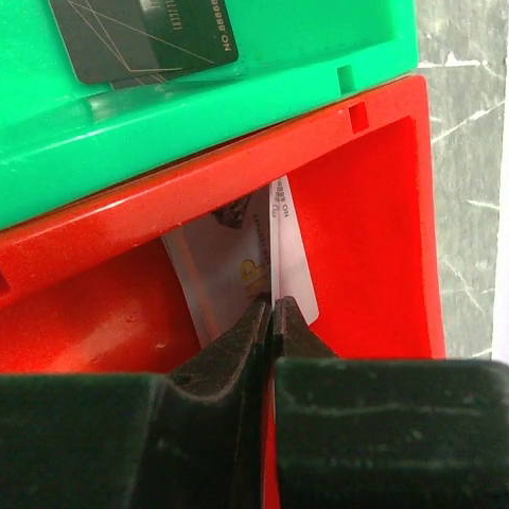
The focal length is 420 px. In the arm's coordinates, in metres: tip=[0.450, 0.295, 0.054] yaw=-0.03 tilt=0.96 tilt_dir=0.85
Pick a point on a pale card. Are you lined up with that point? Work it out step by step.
Pale card: at (295, 270)
Where the gripper would land if lowered straight down: (237, 282)
Offset right in the image ≈ 0.032 m
Offset up in the image ≈ -0.001 m
Image right, in the arm's axes = (cos(yaw), sin(yaw)) = (cos(-0.03), sin(-0.03)) = (1.000, -0.030)
Image up, in the arm's axes = (-sin(yaw), cos(yaw)) = (0.030, 1.000)
Move = offset right · image right + offset up · image up = 0.032 · (1.000, -0.030) + (-0.001) · (0.030, 1.000) = (0.032, -0.002) m
Target = tip + move = (0.450, 0.295) + (0.032, -0.002) = (0.482, 0.293) m
Distance to move = √(0.032² + (-0.002)²) = 0.032 m
Lined up (within 0.02 m)? 0.032 ≥ 0.02, so no
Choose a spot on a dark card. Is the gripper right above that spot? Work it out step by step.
Dark card: at (147, 36)
Where the gripper would land if lowered straight down: (237, 282)
Offset right in the image ≈ -0.030 m
Offset up in the image ≈ 0.089 m
Image right, in the arm's axes = (cos(yaw), sin(yaw)) = (cos(-0.03), sin(-0.03)) = (1.000, -0.030)
Image up, in the arm's axes = (-sin(yaw), cos(yaw)) = (0.030, 1.000)
Move = offset right · image right + offset up · image up = -0.030 · (1.000, -0.030) + 0.089 · (0.030, 1.000) = (-0.027, 0.090) m
Target = tip + move = (0.450, 0.295) + (-0.027, 0.090) = (0.423, 0.385) m
Distance to move = √((-0.027)² + 0.090²) = 0.094 m
Lined up (within 0.02 m)? 0.094 ≥ 0.02, so no
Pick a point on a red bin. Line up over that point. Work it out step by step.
Red bin: at (158, 203)
Where the gripper would land if lowered straight down: (237, 282)
Offset right in the image ≈ -0.062 m
Offset up in the image ≈ 0.039 m
Image right, in the arm's axes = (cos(yaw), sin(yaw)) = (cos(-0.03), sin(-0.03)) = (1.000, -0.030)
Image up, in the arm's axes = (-sin(yaw), cos(yaw)) = (0.030, 1.000)
Move = offset right · image right + offset up · image up = -0.062 · (1.000, -0.030) + 0.039 · (0.030, 1.000) = (-0.061, 0.041) m
Target = tip + move = (0.450, 0.295) + (-0.061, 0.041) = (0.389, 0.336) m
Distance to move = √((-0.061)² + 0.041²) = 0.073 m
Lined up before the move (within 0.02 m)? 0.073 ≥ 0.02, so no
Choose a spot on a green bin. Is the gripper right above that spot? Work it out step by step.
Green bin: at (105, 139)
Where the gripper would land if lowered straight down: (237, 282)
Offset right in the image ≈ -0.070 m
Offset up in the image ≈ 0.050 m
Image right, in the arm's axes = (cos(yaw), sin(yaw)) = (cos(-0.03), sin(-0.03)) = (1.000, -0.030)
Image up, in the arm's axes = (-sin(yaw), cos(yaw)) = (0.030, 1.000)
Move = offset right · image right + offset up · image up = -0.070 · (1.000, -0.030) + 0.050 · (0.030, 1.000) = (-0.069, 0.052) m
Target = tip + move = (0.450, 0.295) + (-0.069, 0.052) = (0.381, 0.347) m
Distance to move = √((-0.069)² + 0.052²) = 0.086 m
Lined up (within 0.02 m)? 0.086 ≥ 0.02, so no
